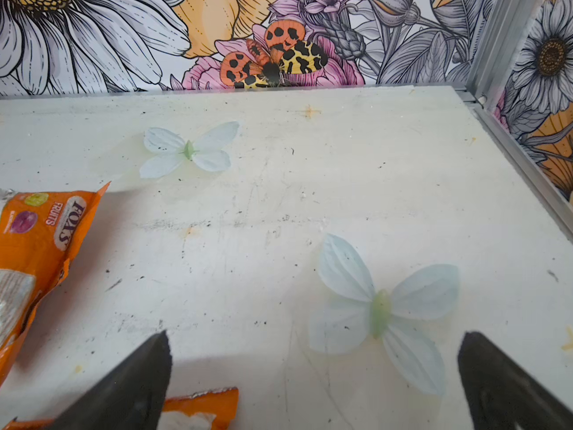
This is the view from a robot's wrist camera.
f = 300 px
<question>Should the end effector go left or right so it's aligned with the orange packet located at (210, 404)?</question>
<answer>Left</answer>
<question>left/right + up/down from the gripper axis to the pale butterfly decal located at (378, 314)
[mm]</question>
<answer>Right 44 mm / down 78 mm</answer>
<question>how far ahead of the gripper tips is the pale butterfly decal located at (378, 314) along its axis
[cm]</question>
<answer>7.8 cm</answer>
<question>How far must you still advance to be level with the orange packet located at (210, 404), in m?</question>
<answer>0.032 m</answer>
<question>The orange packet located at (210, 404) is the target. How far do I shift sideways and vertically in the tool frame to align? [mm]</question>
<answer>Left 56 mm / down 87 mm</answer>
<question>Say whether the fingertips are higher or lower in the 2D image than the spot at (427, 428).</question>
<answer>Higher</answer>
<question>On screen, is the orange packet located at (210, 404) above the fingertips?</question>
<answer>No</answer>
